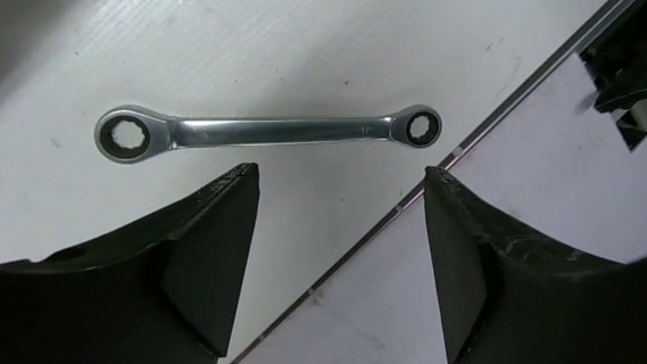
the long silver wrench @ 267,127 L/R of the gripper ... left
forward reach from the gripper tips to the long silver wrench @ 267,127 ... 10.8cm
